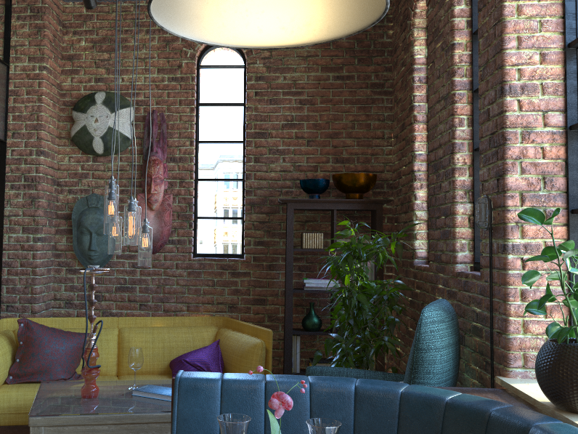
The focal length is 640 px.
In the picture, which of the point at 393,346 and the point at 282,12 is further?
the point at 393,346

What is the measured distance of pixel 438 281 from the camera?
3.78m

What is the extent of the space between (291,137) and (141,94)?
4.13 ft

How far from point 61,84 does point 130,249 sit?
4.86 feet

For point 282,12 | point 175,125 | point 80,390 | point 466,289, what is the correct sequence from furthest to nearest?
point 175,125
point 80,390
point 466,289
point 282,12

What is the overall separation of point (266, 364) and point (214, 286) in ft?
2.99

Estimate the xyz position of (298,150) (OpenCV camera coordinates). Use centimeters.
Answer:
(7, -53, 510)

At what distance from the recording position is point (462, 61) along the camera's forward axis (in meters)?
3.53

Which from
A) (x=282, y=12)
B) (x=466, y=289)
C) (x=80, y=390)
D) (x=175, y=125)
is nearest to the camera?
(x=282, y=12)

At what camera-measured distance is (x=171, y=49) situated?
5.09 m

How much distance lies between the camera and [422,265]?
4208 mm

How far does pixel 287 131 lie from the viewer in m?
5.10

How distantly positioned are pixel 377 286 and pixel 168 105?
2.22m

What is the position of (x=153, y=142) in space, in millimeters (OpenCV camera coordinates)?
(-1062, -588, 4931)

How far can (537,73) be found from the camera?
2.80 m

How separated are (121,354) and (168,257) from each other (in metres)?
0.85

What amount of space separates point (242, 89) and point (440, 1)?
1.93 meters

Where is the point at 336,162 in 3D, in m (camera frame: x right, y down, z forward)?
(0.37, -0.43, 5.10)

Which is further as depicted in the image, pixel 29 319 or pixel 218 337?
pixel 218 337

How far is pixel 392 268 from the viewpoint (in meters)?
5.09

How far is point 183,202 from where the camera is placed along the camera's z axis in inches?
199

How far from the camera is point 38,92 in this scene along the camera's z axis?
4.68m
